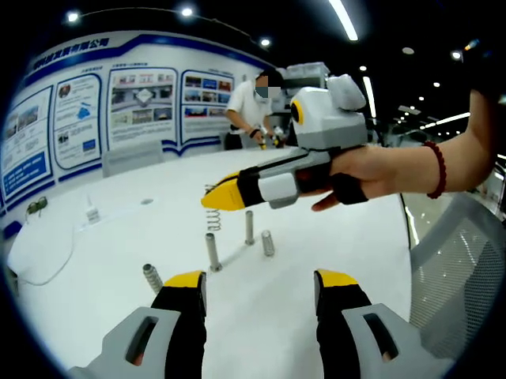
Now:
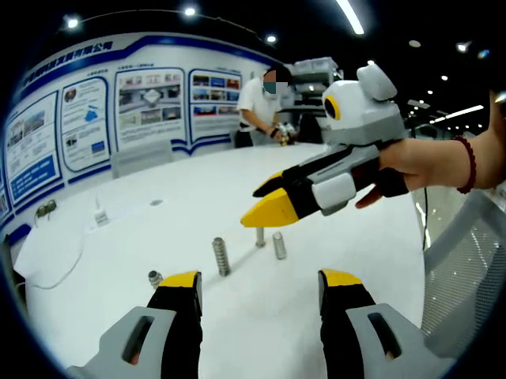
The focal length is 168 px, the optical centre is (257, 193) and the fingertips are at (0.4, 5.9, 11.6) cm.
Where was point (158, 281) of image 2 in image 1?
[153, 275]
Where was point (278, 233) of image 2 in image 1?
[266, 231]
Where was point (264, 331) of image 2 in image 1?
[256, 325]
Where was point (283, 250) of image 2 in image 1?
[271, 248]
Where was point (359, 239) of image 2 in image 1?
[346, 239]
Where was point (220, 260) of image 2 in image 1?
[211, 255]
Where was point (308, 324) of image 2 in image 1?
[300, 320]
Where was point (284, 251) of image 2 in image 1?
[272, 248]
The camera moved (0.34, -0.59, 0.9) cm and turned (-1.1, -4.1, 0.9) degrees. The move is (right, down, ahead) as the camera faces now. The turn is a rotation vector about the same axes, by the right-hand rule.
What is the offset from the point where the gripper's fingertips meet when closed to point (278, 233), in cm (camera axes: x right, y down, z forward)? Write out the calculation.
Same point in image 1: (266, 231)
Lens distortion: small
Corrected for the turn = (266, 231) rotated by (1.1, 4.1, -0.9) degrees = (279, 228)
Shift in y = 228 - 233 = -5 px, too small to triangulate
Estimated depth: about 27.4 cm
Right of the camera: about 3.6 cm
Down from the camera: about 6.6 cm
Offset = (right, down, depth) - fingertips = (3.6, 6.6, 27.4) - (0.4, 5.9, 11.6) = (3.2, 0.7, 15.8) cm
Would the fingertips close on that exact spot? no
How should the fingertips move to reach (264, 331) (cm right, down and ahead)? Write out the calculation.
Same point in image 1: (256, 325)
Lens distortion: too large to triangulate
Estimated depth: about 12.8 cm
Right of the camera: about 0.8 cm
Down from the camera: about 14.0 cm
Offset = (right, down, depth) - fingertips = (0.8, 14.0, 12.8) - (0.4, 5.9, 11.6) = (0.4, 8.1, 1.2) cm
Would the fingertips close on that exact spot? no
